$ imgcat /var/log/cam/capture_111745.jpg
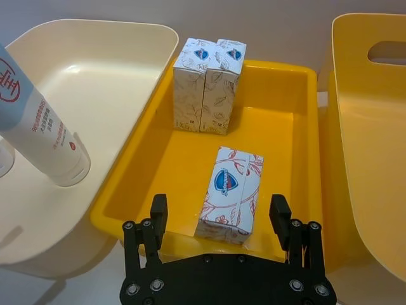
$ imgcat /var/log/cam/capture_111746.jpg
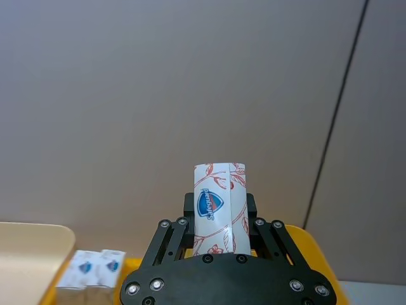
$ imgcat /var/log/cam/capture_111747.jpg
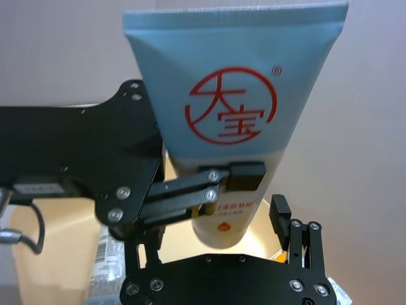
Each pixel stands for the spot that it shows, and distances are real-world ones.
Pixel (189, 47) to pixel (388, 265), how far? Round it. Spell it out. thirty-eight centimetres
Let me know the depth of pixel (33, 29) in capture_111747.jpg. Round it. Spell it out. fifty-five centimetres
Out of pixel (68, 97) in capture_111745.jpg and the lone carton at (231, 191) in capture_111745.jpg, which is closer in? the lone carton at (231, 191) in capture_111745.jpg
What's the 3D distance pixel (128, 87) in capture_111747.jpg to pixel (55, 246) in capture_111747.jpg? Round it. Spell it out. thirty-four centimetres
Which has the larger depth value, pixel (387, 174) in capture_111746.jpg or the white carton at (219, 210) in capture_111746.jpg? pixel (387, 174) in capture_111746.jpg
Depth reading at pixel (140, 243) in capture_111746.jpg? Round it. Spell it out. forty-five centimetres
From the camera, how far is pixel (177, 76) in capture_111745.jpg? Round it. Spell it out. twenty-seven centimetres
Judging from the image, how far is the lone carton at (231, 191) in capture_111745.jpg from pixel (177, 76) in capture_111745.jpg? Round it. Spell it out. fifteen centimetres
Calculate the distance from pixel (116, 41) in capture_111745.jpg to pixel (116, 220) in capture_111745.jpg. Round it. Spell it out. thirty-two centimetres
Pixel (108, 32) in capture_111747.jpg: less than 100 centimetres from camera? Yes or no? yes
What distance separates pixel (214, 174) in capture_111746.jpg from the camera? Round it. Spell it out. sixteen centimetres
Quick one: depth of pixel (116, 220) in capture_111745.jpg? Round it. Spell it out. nineteen centimetres
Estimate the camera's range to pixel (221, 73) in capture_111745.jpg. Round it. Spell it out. twenty-six centimetres
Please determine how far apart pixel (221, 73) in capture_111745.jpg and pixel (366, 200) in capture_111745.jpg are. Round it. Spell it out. twenty-one centimetres
